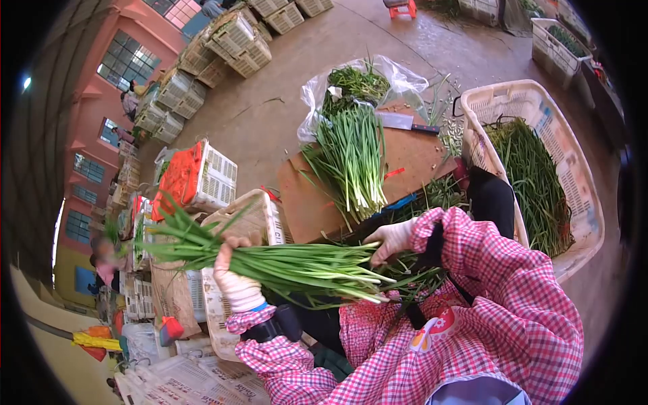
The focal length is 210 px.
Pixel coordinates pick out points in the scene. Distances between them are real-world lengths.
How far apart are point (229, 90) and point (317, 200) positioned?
243.5cm

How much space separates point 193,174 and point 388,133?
1.05m

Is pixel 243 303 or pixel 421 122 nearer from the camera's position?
pixel 243 303

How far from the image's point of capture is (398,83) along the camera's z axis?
751 mm

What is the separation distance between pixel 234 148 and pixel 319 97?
1.05 m

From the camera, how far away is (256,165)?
1461mm

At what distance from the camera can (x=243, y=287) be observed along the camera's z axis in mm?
314

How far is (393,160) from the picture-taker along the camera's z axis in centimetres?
64.8

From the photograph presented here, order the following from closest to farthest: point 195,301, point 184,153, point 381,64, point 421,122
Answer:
point 421,122 < point 381,64 < point 195,301 < point 184,153

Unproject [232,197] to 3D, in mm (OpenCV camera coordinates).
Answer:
(-591, -2, 1360)

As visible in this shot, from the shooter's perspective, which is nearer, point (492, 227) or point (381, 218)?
point (492, 227)

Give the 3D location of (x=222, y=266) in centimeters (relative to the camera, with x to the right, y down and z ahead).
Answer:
(-15.8, 11.3, 30.7)

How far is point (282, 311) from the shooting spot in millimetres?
319

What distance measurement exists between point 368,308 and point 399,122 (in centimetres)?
61.0

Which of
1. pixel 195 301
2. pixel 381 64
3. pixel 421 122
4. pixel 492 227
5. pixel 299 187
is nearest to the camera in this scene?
pixel 492 227

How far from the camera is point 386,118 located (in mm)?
702

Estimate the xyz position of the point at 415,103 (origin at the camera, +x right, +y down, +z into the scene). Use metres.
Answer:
(0.490, -0.468, 0.879)

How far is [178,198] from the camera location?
1.12 metres

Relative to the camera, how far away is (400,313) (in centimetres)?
41.7

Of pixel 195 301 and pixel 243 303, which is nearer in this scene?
pixel 243 303

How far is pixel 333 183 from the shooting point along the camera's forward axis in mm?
695

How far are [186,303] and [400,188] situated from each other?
1.20 metres

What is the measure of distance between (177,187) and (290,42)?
7.000 ft
